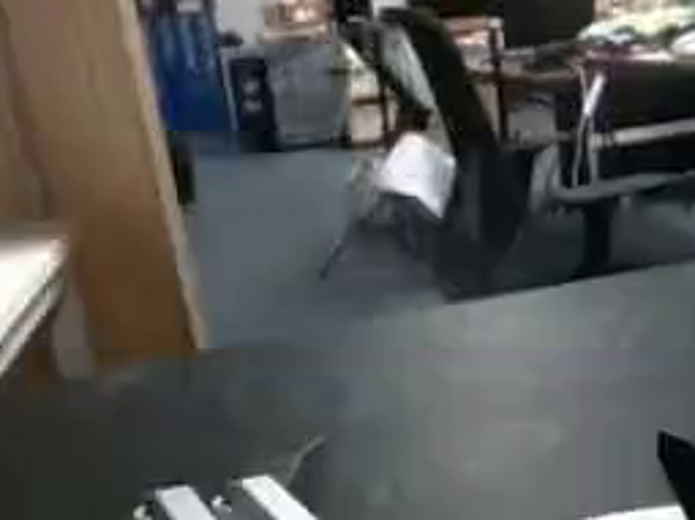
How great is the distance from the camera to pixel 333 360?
0.575 metres

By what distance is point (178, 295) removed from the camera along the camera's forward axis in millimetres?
1102

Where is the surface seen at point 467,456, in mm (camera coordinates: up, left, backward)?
(-95, -59, -436)

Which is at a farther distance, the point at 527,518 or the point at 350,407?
the point at 350,407

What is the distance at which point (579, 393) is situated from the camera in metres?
0.476

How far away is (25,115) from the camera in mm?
1303

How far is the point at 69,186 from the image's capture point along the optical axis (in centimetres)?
123.5

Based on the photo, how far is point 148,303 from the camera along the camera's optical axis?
3.773ft

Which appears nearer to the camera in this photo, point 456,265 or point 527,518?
point 527,518

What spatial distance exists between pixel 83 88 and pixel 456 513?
2.829 feet

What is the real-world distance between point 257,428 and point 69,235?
68.7cm

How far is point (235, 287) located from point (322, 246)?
1.641ft

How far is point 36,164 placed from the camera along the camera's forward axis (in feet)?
4.347

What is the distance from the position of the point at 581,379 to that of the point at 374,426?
0.384 feet

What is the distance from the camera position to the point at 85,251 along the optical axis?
1227 millimetres

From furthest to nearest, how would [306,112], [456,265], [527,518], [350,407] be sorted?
[306,112]
[456,265]
[350,407]
[527,518]

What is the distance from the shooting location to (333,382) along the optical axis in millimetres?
544

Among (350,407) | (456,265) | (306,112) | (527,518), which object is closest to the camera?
(527,518)

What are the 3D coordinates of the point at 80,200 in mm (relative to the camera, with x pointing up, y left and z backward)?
(78, 340, -1209)

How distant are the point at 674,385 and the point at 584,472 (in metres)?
0.095

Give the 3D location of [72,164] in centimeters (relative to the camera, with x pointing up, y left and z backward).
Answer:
(12.4, 35.1, -121.0)

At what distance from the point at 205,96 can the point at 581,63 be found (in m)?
4.785
